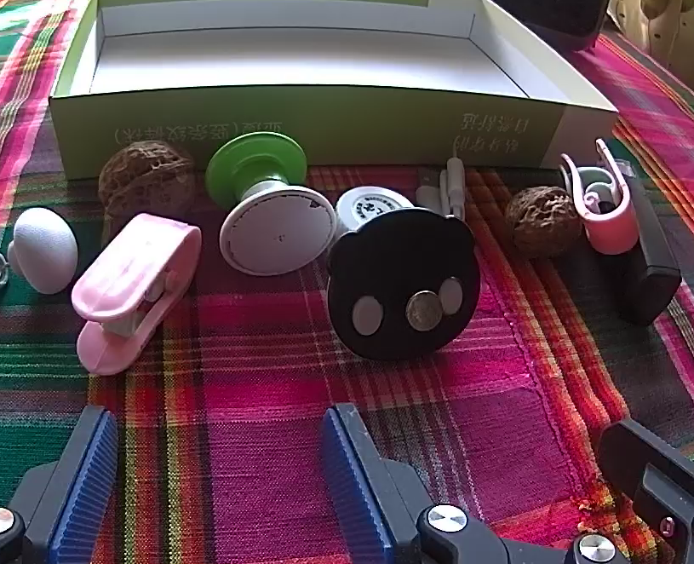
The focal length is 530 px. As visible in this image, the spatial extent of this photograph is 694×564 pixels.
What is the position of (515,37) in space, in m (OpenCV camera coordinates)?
(0.108, -0.142, 0.279)

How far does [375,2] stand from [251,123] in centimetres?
17.3

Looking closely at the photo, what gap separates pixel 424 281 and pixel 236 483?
0.072 metres

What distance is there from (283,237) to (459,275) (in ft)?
0.169

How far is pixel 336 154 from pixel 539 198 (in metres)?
0.077

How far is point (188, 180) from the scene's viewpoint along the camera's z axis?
0.512 feet

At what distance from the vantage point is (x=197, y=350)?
13.8cm

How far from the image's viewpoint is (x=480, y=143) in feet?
0.688

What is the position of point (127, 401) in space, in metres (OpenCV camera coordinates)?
(-0.055, 0.031, 0.123)

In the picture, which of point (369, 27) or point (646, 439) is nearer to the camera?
point (646, 439)

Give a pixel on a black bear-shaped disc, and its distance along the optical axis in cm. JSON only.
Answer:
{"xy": [404, 293], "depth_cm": 14.1}

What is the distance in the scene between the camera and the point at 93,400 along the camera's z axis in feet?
0.398

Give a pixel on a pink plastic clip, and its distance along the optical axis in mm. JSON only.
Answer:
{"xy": [131, 290], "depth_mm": 117}

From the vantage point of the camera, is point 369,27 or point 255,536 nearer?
point 255,536

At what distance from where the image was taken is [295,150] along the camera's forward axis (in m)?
0.161

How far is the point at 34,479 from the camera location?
7.5cm

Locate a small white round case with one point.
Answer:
[375,210]

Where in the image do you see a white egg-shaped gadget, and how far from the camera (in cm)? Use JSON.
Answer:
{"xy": [43, 249], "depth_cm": 12.6}

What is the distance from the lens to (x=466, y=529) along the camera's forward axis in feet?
0.260

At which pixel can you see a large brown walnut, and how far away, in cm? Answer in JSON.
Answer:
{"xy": [147, 184], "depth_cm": 14.8}

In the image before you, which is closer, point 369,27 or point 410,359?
point 410,359

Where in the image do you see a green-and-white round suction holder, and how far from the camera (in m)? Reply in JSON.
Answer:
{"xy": [267, 210], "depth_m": 0.139}

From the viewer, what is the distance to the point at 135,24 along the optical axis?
26.0cm
